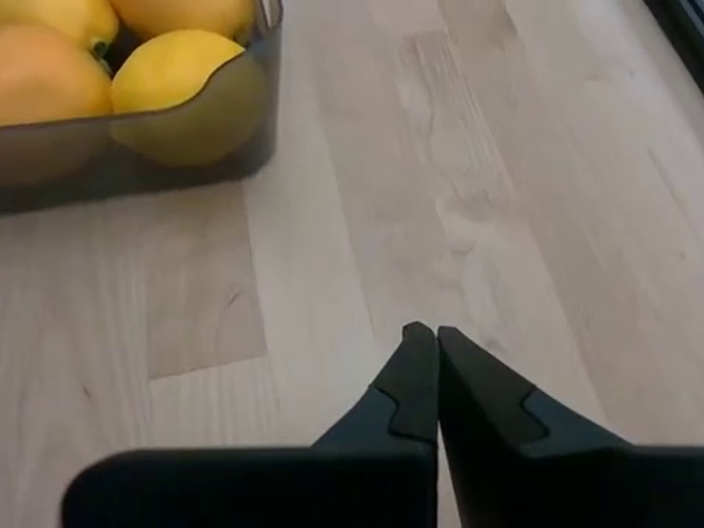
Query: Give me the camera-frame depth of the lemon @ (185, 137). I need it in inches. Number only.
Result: 7.6
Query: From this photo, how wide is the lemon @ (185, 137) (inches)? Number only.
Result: 2.5
